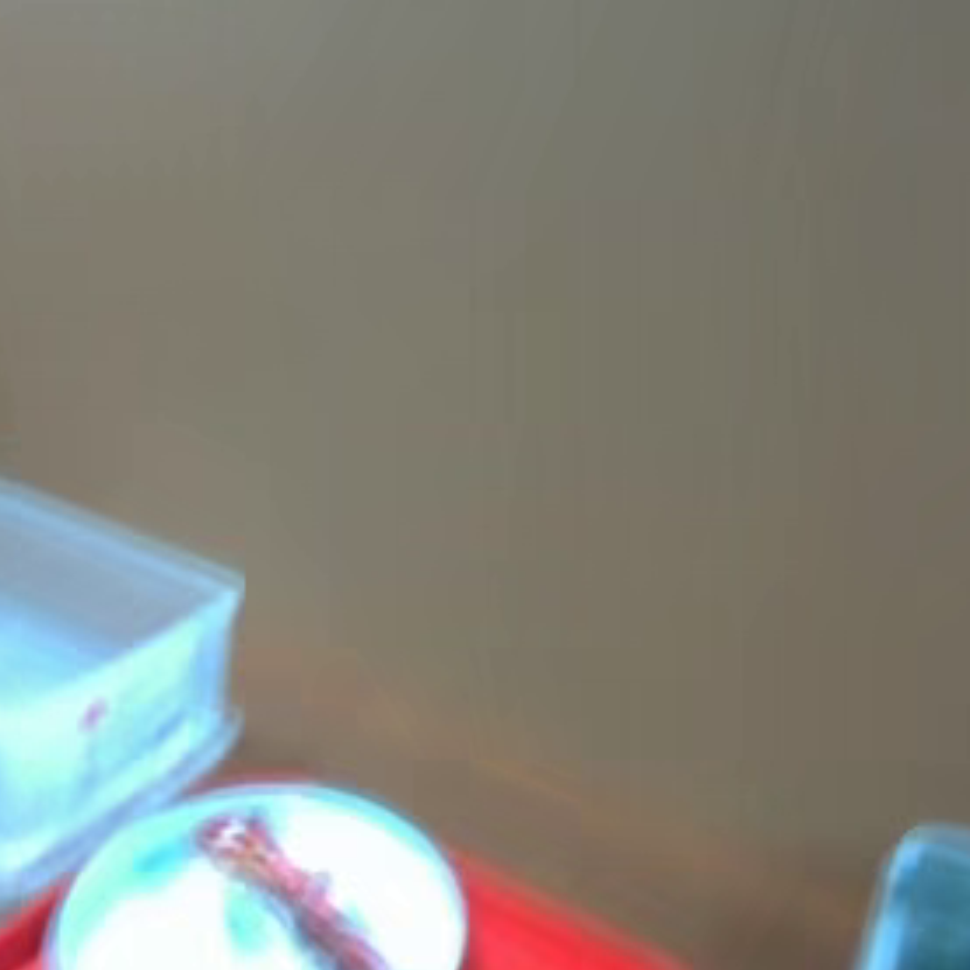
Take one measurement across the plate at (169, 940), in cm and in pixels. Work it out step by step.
Physical size ≈ 18.6 cm
Edge pixels: (68, 898), (460, 898)
Size in the image = 460 - 68 = 392 px
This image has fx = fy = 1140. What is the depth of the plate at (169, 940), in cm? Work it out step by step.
Distance = focal length * physical size / size in the image = 1140 * 18.6 / 392 = 54.1 cm
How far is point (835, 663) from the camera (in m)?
0.598
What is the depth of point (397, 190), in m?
0.677
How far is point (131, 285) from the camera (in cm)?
80.4
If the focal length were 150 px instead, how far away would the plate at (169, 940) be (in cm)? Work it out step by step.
Distance = focal length * physical size / size in the image = 150 * 18.6 / 392 = 7.1 cm
